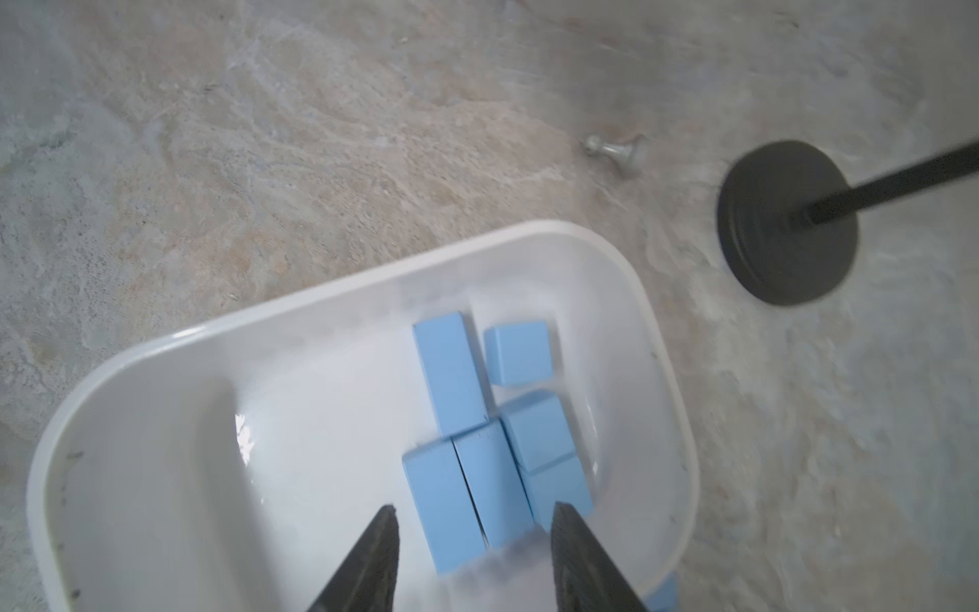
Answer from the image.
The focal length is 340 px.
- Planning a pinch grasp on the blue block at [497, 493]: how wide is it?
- roughly 2.7 centimeters
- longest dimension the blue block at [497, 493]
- roughly 5.9 centimeters
